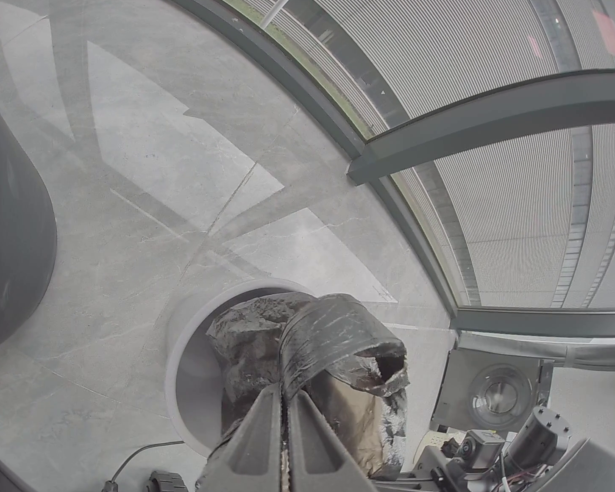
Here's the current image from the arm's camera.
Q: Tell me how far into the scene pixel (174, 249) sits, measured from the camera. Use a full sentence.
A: The range from the camera to pixel (174, 249) is 14.8 inches.
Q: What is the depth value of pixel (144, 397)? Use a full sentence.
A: In camera coordinates, pixel (144, 397) has a depth of 11.1 inches.
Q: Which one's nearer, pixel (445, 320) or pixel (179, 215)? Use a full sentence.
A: For pixel (445, 320) versus pixel (179, 215), closer to the camera is pixel (179, 215).
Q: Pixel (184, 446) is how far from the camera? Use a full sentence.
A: Relative to the camera, pixel (184, 446) sits at a depth of 11.9 inches.
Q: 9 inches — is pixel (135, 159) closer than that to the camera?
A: No.
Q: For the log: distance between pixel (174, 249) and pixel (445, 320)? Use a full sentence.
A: The distance from pixel (174, 249) to pixel (445, 320) is 68.9 inches.
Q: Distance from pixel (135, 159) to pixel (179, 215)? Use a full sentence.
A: distance from pixel (179, 215) to pixel (135, 159) is roughly 5.7 inches
